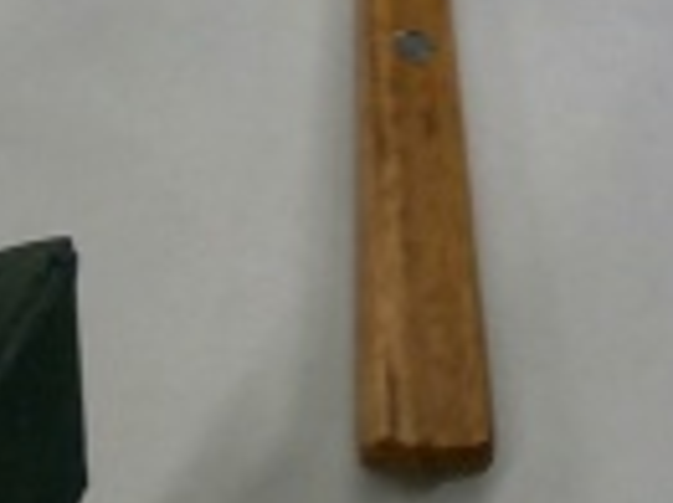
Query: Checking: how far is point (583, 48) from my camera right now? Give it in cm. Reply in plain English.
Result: Point (583, 48) is at a depth of 17.8cm.
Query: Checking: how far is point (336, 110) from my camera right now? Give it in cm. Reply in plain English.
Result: Point (336, 110) is at a depth of 16.6cm.
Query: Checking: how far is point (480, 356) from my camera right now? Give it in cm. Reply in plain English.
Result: Point (480, 356) is at a depth of 13.7cm.
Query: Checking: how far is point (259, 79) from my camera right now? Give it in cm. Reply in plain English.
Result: Point (259, 79) is at a depth of 16.7cm.
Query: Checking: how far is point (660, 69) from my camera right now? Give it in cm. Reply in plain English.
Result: Point (660, 69) is at a depth of 17.8cm.
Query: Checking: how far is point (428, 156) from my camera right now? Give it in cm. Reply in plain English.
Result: Point (428, 156) is at a depth of 15.1cm.
